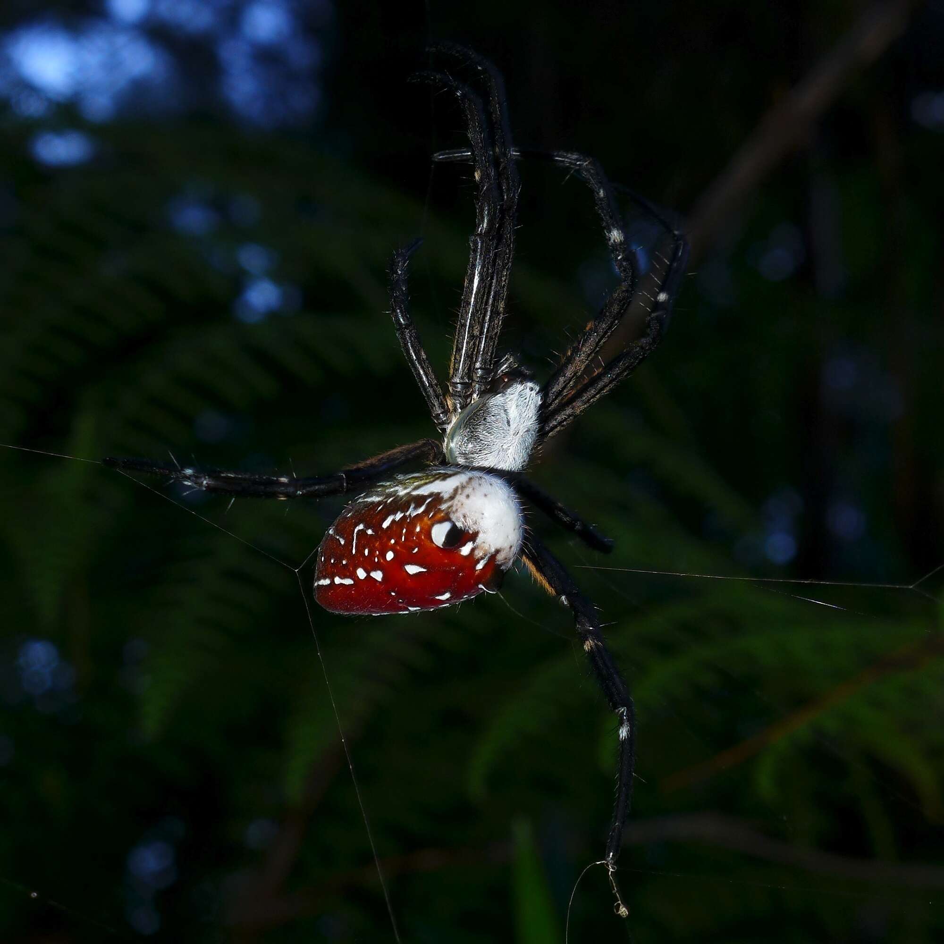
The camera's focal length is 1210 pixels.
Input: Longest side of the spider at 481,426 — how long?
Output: 5.5 cm.
